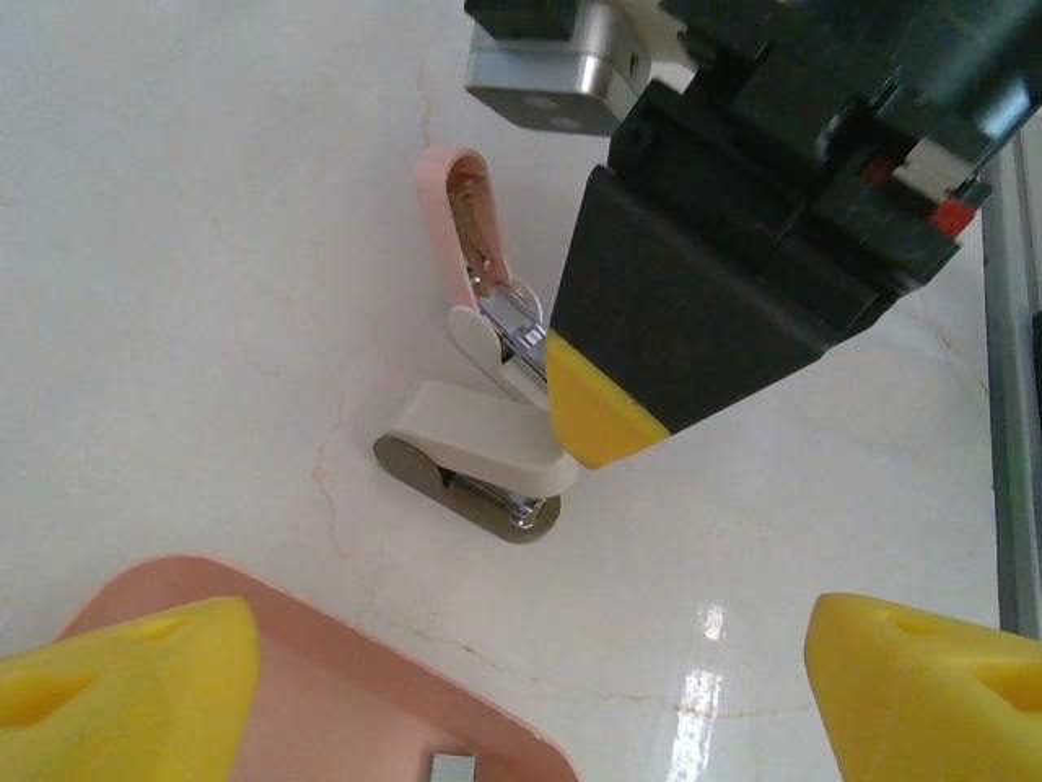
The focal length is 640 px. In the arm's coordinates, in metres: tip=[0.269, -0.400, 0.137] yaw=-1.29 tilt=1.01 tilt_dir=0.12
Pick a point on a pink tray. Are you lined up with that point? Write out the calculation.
Pink tray: at (345, 709)
Spot straight below the gripper: (459, 688)
Gap right in the picture ≈ -0.027 m
Gap up in the picture ≈ -0.002 m
Picture right, in the arm's axes = (cos(yaw), sin(yaw)) = (cos(-1.29), sin(-1.29)) = (0.277, -0.961)
Picture up, in the arm's axes = (-sin(yaw), cos(yaw)) = (0.961, 0.277)
Move = gap right × picture right + gap up × picture up = -0.027 × (0.277, -0.961) + (-0.002) × (0.961, 0.277) = (-0.009, 0.025) m
Target = tip + move = (0.269, -0.400) + (-0.009, 0.025) = (0.260, -0.375) m
Length of the move = √((-0.009)² + 0.025²) = 0.027 m
Lined up (within 0.02 m)? 0.027 ≥ 0.02, so no
